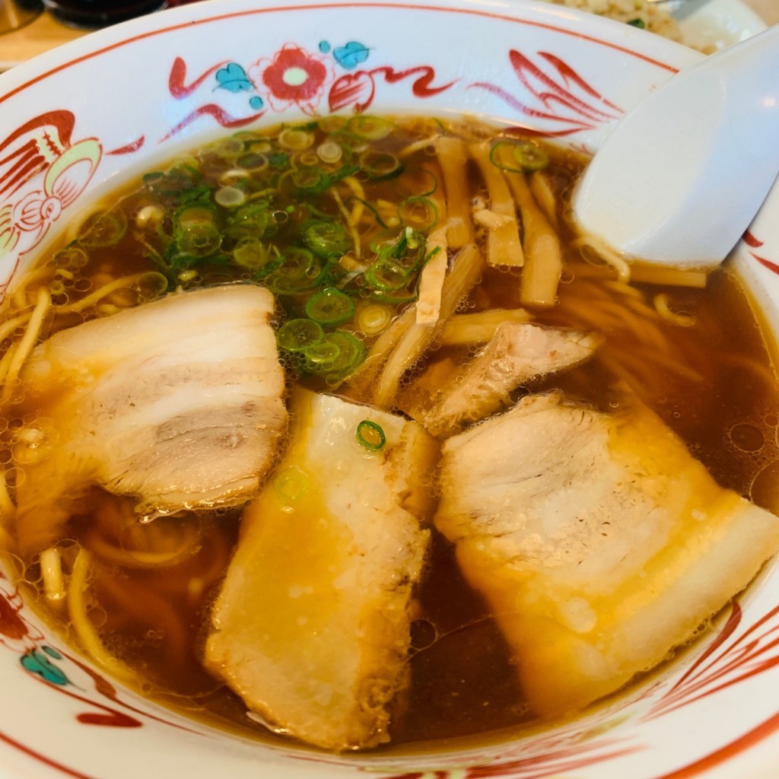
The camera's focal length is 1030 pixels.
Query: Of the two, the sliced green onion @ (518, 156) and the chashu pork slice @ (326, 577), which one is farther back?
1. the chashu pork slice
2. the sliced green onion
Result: 2
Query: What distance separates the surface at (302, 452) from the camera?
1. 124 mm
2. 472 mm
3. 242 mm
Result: 3
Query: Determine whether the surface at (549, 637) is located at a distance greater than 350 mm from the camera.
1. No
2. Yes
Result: 1
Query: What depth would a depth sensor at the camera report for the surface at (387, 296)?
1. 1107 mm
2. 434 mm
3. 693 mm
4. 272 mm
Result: 4
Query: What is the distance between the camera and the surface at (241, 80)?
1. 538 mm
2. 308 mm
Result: 2
